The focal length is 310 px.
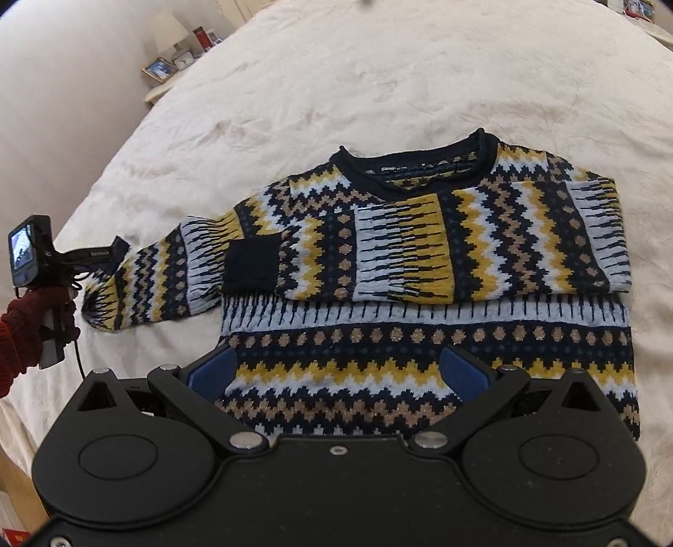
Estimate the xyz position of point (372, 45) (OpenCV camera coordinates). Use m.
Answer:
(0.067, -0.496, 0.538)

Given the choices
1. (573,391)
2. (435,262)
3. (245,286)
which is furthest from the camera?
(245,286)

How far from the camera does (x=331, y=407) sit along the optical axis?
0.233m

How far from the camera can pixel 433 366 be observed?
0.744 ft

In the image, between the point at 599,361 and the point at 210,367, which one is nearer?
the point at 210,367

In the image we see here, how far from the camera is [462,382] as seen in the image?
0.104 meters

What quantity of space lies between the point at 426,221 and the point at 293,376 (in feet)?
0.603

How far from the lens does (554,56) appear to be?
0.371 m

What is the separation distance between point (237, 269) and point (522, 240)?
28.1cm

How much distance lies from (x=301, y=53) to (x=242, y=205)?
1.666ft

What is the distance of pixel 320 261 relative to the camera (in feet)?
0.992

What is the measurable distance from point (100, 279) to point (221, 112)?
40.2 centimetres

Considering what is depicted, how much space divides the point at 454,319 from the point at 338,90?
420mm

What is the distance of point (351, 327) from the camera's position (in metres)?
0.262

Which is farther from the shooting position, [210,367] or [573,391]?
[210,367]

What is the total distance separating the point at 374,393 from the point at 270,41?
0.997 m

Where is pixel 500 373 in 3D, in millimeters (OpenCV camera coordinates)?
(50, 30, 86)

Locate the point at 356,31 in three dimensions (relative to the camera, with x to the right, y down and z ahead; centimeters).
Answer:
(4.0, -61.3, 61.0)

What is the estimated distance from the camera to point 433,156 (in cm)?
32.7

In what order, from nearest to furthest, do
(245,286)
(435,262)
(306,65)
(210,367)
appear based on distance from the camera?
(210,367), (435,262), (245,286), (306,65)

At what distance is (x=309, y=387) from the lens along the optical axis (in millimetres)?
244

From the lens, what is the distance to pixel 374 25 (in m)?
0.608

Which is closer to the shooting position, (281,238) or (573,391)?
(573,391)
